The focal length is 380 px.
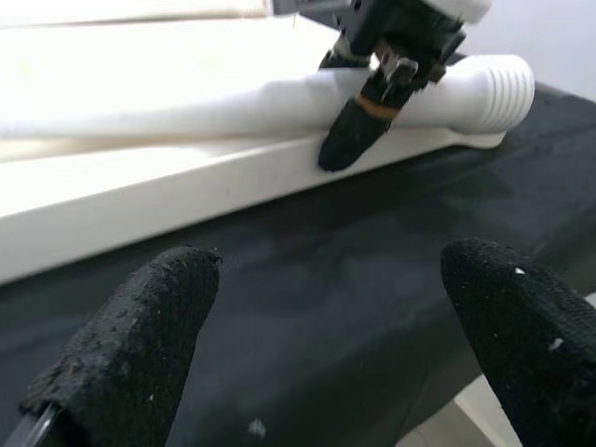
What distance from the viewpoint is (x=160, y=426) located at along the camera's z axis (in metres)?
0.068

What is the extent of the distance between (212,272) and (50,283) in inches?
5.21

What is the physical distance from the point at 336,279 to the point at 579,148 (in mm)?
290

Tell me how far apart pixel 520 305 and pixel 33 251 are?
0.199 m

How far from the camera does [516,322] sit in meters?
0.071

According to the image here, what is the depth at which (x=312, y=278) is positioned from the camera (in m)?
0.205

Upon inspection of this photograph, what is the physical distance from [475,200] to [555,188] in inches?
2.94

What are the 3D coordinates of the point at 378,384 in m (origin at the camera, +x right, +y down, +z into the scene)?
(0.036, 0.074, 0.175)

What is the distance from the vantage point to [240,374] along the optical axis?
0.532 ft

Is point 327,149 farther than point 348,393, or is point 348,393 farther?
point 327,149

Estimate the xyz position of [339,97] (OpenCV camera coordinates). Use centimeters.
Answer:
(2.2, -7.1, 21.4)

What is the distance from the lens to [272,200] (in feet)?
0.810

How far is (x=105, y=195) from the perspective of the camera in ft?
0.585

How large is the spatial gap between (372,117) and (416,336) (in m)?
0.114

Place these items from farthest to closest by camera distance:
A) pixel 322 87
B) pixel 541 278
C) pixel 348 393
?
pixel 322 87 → pixel 348 393 → pixel 541 278

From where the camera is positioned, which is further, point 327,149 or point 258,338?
point 327,149

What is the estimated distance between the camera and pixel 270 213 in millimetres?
237

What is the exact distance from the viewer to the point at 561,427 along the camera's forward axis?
61mm

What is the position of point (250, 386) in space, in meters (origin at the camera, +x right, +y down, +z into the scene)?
(-0.021, 0.068, 0.159)

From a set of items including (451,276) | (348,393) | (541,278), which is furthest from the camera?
(348,393)

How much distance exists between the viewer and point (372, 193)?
26.4 centimetres

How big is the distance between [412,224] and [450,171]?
0.079 m

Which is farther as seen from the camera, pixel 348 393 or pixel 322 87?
pixel 322 87
